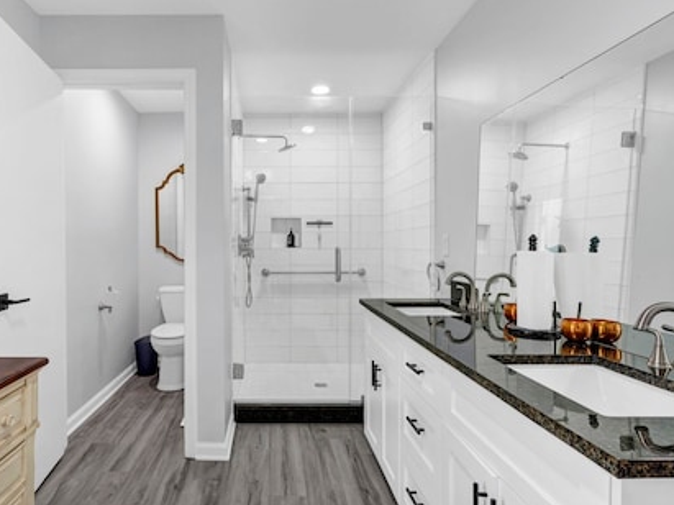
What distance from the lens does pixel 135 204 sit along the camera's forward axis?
4.59 metres

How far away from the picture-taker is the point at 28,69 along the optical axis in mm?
2224

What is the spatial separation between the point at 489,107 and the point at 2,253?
2448mm

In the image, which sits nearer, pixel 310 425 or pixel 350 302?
pixel 310 425

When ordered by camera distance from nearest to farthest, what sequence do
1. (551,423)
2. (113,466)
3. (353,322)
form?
1. (551,423)
2. (113,466)
3. (353,322)

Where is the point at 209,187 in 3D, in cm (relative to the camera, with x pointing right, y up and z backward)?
(-73, 37, -278)

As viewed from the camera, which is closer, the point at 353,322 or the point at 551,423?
the point at 551,423

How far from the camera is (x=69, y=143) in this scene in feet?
10.3

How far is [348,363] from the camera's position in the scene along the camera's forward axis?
3.87 m

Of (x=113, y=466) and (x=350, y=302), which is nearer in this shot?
(x=113, y=466)

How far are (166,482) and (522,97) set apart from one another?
8.28 feet

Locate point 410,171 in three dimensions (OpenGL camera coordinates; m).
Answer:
(0.53, 0.61, -3.90)

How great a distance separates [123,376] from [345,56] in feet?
10.1

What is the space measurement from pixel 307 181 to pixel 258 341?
138 centimetres

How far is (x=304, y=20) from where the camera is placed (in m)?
2.96

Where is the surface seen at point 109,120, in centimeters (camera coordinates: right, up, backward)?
(-185, 107, -389)

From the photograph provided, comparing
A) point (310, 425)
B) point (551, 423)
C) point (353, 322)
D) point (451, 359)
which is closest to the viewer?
point (551, 423)

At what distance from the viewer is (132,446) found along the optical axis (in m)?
2.87

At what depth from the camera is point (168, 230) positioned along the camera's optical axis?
471 cm

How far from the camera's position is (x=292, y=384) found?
386cm

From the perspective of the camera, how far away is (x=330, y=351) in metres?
4.27

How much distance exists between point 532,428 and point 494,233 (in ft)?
5.29

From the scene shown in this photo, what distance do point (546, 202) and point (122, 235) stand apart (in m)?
3.40
